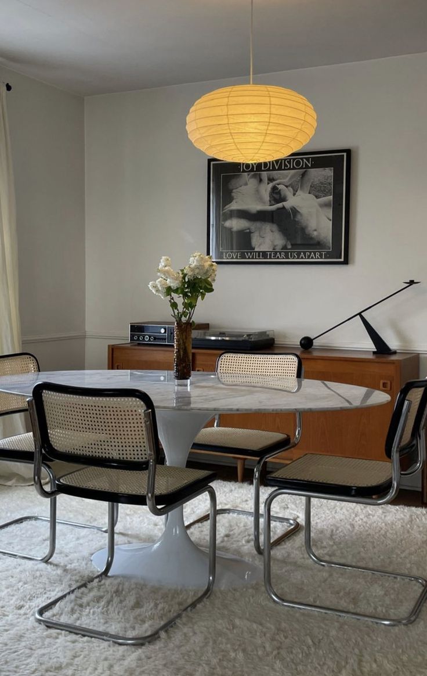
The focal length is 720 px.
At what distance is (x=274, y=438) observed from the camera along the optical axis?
3.23 metres

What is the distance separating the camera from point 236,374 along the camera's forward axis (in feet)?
11.1

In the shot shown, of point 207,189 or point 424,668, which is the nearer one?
point 424,668

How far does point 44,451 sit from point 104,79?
3.11m

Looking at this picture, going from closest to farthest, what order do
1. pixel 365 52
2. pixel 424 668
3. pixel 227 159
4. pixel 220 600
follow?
pixel 424 668
pixel 220 600
pixel 227 159
pixel 365 52

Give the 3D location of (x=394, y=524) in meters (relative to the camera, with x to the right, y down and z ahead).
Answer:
(0.88, 0.90, 3.49)

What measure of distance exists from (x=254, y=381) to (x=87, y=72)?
2.61m

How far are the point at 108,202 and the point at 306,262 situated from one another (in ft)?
5.19

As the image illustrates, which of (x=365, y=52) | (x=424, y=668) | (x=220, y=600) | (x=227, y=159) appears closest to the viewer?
(x=424, y=668)

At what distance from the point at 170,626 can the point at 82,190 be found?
3.59 metres

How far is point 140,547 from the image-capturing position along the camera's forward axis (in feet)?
9.93

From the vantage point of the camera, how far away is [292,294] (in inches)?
181

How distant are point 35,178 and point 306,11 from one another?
213 centimetres

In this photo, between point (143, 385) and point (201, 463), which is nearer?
point (143, 385)

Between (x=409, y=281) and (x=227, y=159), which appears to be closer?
(x=227, y=159)

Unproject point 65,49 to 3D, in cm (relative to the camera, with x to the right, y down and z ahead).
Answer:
(-85, -165, 412)

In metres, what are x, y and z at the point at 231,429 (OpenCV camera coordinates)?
(0.09, 0.44, 3.44)

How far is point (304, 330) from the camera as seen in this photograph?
15.0ft

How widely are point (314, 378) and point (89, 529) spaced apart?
4.98ft

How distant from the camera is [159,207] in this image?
5.02 meters

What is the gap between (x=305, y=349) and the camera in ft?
14.2

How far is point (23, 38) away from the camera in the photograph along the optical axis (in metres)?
3.95

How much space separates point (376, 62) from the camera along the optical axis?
4.25 meters
